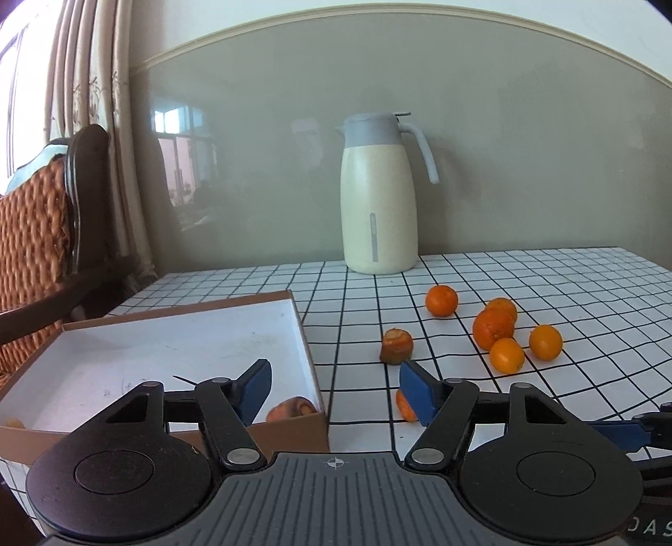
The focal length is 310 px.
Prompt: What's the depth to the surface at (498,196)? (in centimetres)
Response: Approx. 58.4 cm.

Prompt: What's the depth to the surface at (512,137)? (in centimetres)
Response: Approx. 53.6 cm.

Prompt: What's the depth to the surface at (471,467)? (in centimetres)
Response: Approx. 5.3 cm.

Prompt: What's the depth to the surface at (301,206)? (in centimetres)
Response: Approx. 62.9 cm.

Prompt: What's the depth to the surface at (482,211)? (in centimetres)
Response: Approx. 59.8 cm.

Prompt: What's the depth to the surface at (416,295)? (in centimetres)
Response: Approx. 43.2 cm.

